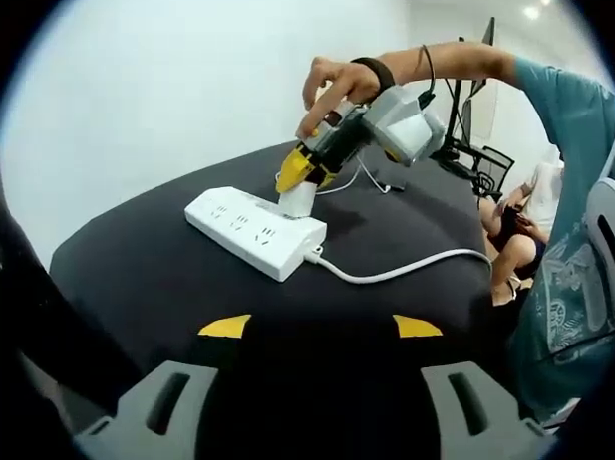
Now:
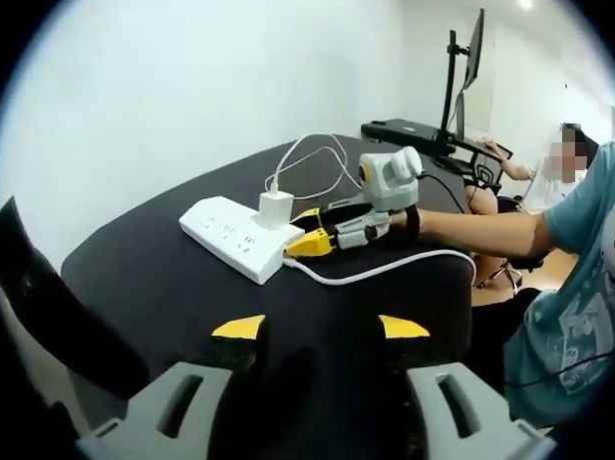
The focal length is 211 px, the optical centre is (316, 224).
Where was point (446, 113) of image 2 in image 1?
[452, 118]
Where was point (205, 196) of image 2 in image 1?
[214, 186]
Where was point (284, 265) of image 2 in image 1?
[306, 260]
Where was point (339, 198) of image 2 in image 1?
[357, 194]
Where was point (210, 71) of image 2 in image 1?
[223, 60]
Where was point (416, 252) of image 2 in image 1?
[437, 251]
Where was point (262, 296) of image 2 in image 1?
[279, 293]
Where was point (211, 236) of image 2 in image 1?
[223, 226]
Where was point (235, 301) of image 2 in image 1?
[251, 300]
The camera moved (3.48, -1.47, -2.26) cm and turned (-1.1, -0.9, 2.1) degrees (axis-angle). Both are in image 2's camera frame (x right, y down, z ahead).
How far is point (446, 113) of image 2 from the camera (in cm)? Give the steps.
In image 1: (452, 118)
Lens distortion: too large to triangulate
Estimated depth ~ 85.1 cm
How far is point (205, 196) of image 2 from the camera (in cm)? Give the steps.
In image 1: (214, 186)
Lens distortion: too large to triangulate
Estimated depth ~ 44.0 cm
